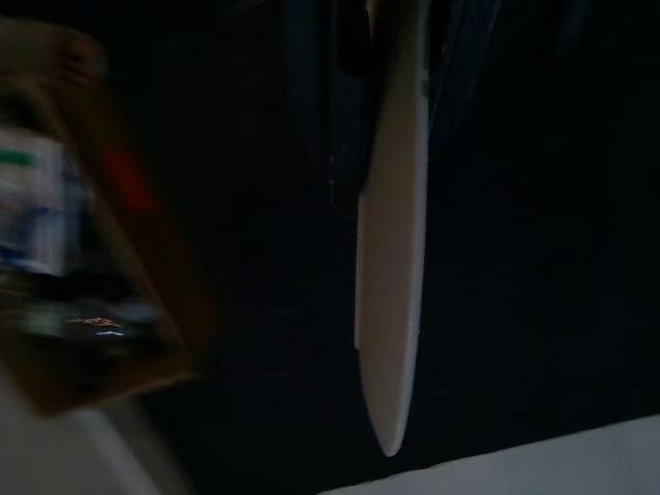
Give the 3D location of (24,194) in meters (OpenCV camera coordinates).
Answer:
(-0.338, -0.066, 0.450)

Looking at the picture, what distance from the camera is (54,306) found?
1.822ft

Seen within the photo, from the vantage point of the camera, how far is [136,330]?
561 millimetres

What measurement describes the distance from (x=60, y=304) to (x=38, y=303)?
32 mm

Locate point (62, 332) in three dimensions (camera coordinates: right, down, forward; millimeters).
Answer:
(-374, 110, 568)

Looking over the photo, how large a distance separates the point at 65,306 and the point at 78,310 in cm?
1.9

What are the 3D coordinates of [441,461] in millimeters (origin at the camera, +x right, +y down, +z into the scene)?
(222, 409, 800)

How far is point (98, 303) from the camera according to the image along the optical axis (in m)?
0.544

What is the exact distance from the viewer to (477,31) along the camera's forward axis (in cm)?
6.3

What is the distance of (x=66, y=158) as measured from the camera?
0.455m

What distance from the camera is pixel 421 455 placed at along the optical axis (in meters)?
0.799

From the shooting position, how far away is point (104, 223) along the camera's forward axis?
49.4 cm

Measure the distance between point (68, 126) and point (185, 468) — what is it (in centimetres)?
71.3

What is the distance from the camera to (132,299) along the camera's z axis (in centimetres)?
54.0

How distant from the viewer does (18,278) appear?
0.523m
